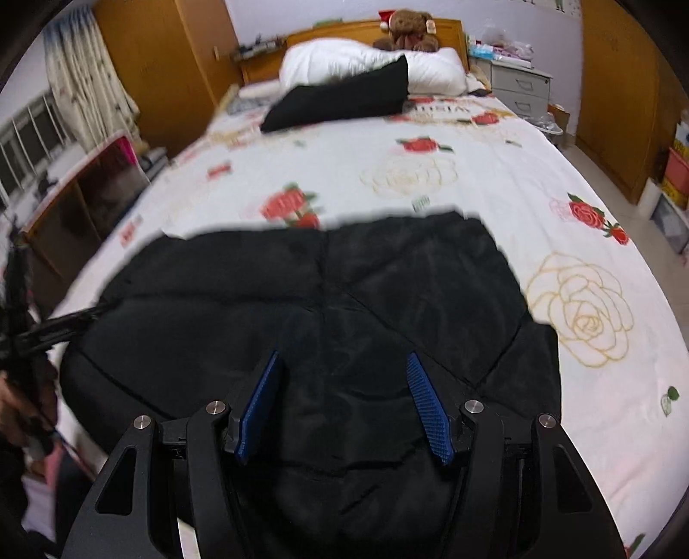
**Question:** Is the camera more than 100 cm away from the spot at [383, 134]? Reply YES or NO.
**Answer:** NO

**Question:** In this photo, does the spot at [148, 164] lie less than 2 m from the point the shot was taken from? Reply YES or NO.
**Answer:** YES

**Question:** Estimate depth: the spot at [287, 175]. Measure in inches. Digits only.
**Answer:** 20.9

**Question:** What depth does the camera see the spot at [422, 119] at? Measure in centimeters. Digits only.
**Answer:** 65.5

